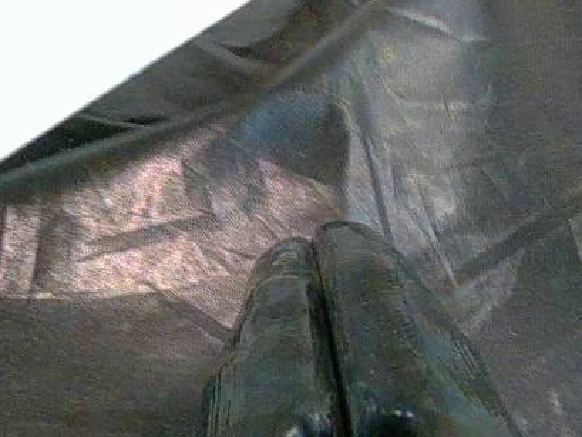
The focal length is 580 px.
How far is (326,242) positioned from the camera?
86 millimetres

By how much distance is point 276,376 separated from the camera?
0.204ft

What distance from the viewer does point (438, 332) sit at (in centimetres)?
6.6

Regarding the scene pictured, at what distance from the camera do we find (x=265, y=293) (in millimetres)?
75

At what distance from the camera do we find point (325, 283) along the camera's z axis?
3.07 inches

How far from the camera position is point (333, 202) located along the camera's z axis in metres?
0.131

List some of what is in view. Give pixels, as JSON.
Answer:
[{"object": "black sheet", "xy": [527, 140]}]

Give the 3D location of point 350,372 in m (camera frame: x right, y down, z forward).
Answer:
(0.006, 0.017, 0.063)

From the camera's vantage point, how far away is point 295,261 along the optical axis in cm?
8.5

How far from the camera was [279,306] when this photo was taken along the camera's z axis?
7.2 cm

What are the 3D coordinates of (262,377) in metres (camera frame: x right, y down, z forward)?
(-0.003, 0.017, 0.062)
